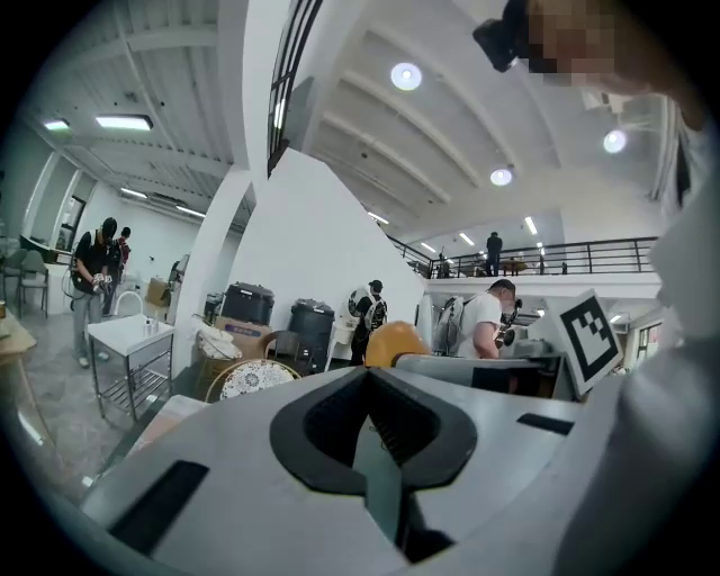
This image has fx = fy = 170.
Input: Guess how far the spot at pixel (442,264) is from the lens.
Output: The camera is 21.0 ft from the spot at pixel (442,264).
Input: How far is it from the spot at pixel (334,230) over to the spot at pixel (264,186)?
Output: The distance is about 4.6 ft.
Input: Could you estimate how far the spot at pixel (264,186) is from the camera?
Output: I'd estimate 7.6 ft.
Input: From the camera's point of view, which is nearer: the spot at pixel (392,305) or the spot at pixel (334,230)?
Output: Should be the spot at pixel (334,230).
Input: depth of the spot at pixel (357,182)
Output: Maybe 20.6 ft.
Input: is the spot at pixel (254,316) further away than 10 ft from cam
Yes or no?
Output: No.
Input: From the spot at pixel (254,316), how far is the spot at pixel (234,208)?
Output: Close to 4.1 ft.
